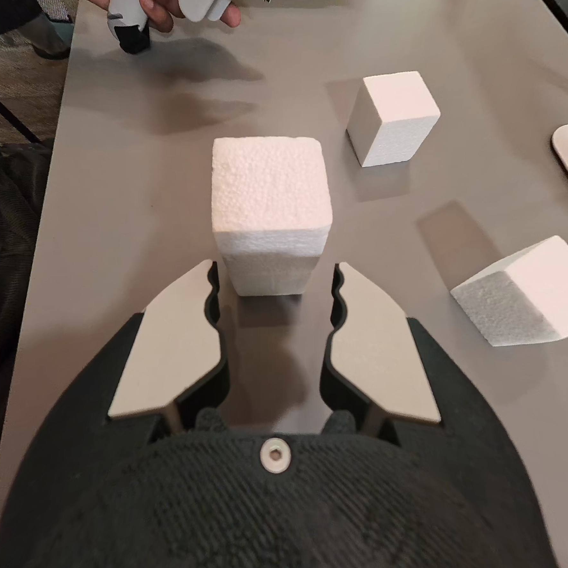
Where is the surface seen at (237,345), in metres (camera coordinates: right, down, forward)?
(-0.033, 0.043, 0.181)

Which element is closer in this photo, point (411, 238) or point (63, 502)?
point (63, 502)

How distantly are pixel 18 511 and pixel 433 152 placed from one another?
32.3cm

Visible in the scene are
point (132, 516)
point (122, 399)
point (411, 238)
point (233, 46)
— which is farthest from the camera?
point (233, 46)

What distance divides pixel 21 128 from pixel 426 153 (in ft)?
4.294

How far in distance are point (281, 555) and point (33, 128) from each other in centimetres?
167.0

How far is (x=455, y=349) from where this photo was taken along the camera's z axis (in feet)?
0.627

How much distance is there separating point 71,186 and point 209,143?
12.2 cm

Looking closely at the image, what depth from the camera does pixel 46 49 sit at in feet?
3.695

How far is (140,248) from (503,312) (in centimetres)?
26.1

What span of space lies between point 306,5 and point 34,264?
0.407 m

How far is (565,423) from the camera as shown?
0.180m

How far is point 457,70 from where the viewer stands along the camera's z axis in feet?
0.937

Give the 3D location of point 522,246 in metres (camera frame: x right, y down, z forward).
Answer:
(0.200, -0.032, 0.221)

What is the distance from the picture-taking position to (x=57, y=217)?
0.661 feet

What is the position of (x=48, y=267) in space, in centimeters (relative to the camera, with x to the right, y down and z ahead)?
(-17.8, -1.3, 18.9)

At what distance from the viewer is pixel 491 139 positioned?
257 mm

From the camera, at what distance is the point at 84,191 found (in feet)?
0.689

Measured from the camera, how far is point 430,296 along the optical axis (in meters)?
0.202

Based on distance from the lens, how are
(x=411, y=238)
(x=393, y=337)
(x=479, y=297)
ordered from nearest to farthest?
1. (x=393, y=337)
2. (x=479, y=297)
3. (x=411, y=238)

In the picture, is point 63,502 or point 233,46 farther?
point 233,46

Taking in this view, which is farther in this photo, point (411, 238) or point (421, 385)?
point (411, 238)

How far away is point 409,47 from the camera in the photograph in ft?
0.962
